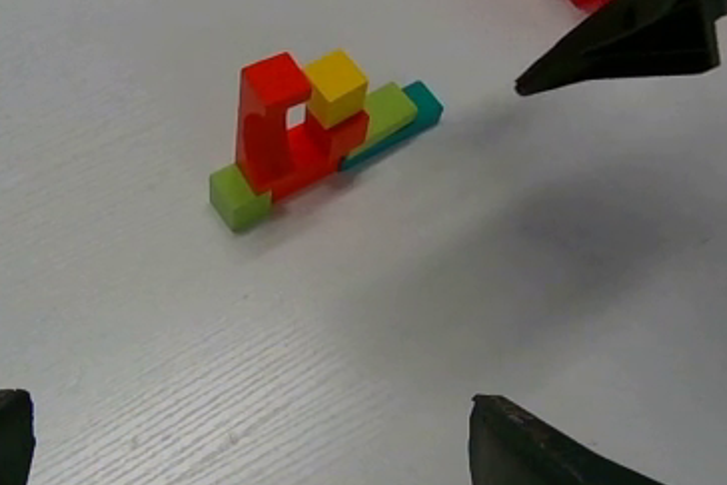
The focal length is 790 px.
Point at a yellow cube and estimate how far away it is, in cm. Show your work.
Location: (336, 76)
Edge pixels: (320, 59), (348, 116)
Size in pixels = √((348 - 320)² + (116 - 59)²) = 64 px
True size ≈ 3.2 cm
Distance = focal length × true size / size in pixels = 790 × 3.2 / 64 = 39.5 cm
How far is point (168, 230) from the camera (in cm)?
43.5
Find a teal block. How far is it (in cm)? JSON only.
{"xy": [430, 106], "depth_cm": 46.6}
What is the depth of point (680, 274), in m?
0.45
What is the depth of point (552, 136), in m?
0.48
